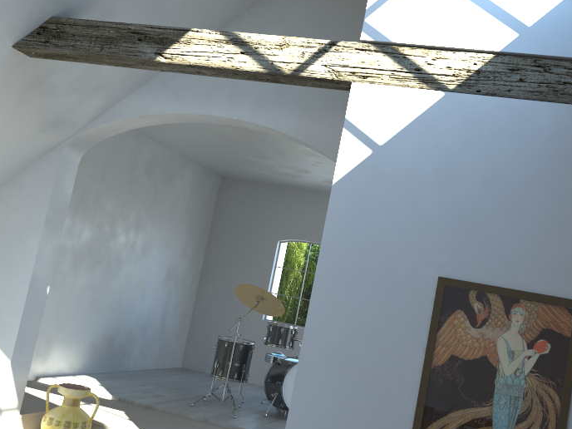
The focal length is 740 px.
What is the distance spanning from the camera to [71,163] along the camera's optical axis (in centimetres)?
638

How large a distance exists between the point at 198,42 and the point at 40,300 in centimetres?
289

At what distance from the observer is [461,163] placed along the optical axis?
12.7 ft

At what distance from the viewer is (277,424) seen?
25.4ft

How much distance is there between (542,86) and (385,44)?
916 mm

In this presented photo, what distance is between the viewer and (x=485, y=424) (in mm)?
3622

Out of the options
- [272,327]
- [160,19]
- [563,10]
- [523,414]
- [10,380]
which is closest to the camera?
[523,414]

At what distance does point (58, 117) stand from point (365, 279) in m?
3.16

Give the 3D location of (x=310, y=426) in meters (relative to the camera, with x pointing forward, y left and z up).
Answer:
(3.91, -0.13, -1.13)

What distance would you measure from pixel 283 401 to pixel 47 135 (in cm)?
382

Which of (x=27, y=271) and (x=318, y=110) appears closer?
(x=318, y=110)

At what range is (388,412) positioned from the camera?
3789 mm

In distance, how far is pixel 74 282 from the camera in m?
8.40

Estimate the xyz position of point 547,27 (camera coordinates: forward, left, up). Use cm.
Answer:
(386, -140, 100)

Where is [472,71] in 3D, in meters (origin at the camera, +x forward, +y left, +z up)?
(3.97, -1.02, 0.78)

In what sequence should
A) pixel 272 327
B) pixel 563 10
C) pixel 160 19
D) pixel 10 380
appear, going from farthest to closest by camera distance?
pixel 272 327, pixel 10 380, pixel 160 19, pixel 563 10

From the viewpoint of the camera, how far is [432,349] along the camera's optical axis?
376 cm

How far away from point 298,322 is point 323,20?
5.99m

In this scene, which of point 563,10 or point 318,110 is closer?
point 563,10

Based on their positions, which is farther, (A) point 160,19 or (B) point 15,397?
(B) point 15,397

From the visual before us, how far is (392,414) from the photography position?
12.4 feet

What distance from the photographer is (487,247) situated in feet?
12.4

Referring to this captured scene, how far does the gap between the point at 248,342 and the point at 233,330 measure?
8.22 feet
